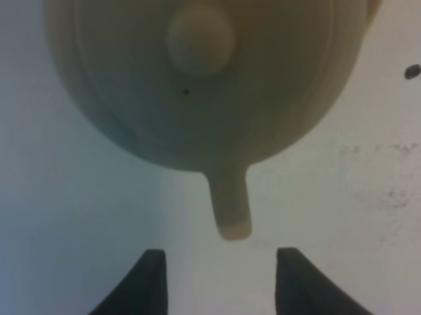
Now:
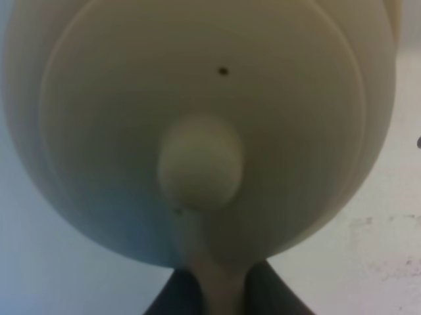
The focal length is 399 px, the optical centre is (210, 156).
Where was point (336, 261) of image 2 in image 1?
[324, 188]
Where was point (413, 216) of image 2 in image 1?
[398, 146]
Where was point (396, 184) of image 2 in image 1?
[384, 113]
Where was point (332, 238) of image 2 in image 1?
[322, 165]
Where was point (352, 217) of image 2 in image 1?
[341, 144]
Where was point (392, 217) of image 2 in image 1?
[378, 146]
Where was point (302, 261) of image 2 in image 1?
[293, 186]
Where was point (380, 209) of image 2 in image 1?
[368, 138]
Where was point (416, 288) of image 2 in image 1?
[397, 220]
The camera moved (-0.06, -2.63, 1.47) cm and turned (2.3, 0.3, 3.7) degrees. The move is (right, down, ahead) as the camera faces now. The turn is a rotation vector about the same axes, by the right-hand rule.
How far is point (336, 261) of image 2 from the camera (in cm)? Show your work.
Match in image 1: (324, 188)
Lens distortion: small
Without the rotation = (324, 188) rotated by (-2.3, -0.3, -3.7) degrees = (325, 197)
Disparity in y = 197 - 261 = -64 px
Pixels from centre = 197 - 156 = 41 px
Depth = (focal length * move down - pixels from centre * move ahead) / disparity = (399 * (-2.63) - 41 * 1.47) / (-64) = (-1049.37 - 60.27) / (-64) = -1109.64 / (-64) = 17.3 cm
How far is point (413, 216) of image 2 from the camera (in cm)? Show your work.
Match in image 1: (398, 146)
Lens distortion: small
Without the rotation = (398, 146) rotated by (-2.3, -0.3, -3.7) degrees = (395, 150)
Disparity in y = 150 - 216 = -66 px
Pixels from centre = 150 - 156 = -6 px
Depth = (focal length * move down - pixels from centre * move ahead) / disparity = (399 * (-2.63) - (-6) * 1.47) / (-66) = (-1049.37 - (-8.82)) / (-66) = -1040.55 / (-66) = 15.8 cm
